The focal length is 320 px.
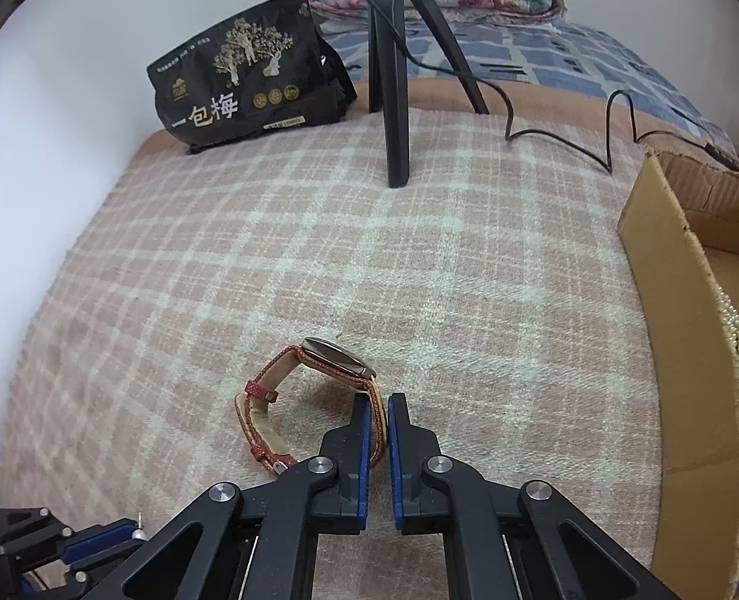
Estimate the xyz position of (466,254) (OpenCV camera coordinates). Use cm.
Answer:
(5.2, -2.5, 16.4)

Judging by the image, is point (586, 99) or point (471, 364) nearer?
point (471, 364)

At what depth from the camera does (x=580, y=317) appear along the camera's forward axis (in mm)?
131

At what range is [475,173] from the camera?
0.654 feet

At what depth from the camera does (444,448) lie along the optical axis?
0.116 metres

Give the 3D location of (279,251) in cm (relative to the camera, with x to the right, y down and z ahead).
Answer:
(-5.7, -3.1, 19.6)

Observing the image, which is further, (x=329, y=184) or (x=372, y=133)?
(x=372, y=133)

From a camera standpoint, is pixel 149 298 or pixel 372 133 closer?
pixel 149 298

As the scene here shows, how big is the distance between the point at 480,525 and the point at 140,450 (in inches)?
7.62

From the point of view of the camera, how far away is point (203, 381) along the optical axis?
6.24 inches

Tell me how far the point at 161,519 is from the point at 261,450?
0.099 m

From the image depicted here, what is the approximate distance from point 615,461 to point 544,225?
13.4 centimetres

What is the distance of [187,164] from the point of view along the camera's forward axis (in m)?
0.323

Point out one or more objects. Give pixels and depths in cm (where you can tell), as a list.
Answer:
- black snack bag (245,84): 25.6 cm
- open cardboard box (660,266)
- red watch (307,390): 14.3 cm
- tripod (393,79): 17.7 cm

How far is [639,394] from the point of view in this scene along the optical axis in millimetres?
103

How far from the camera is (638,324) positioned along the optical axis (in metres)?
0.120

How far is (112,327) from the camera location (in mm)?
202

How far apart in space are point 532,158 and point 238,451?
0.264 meters
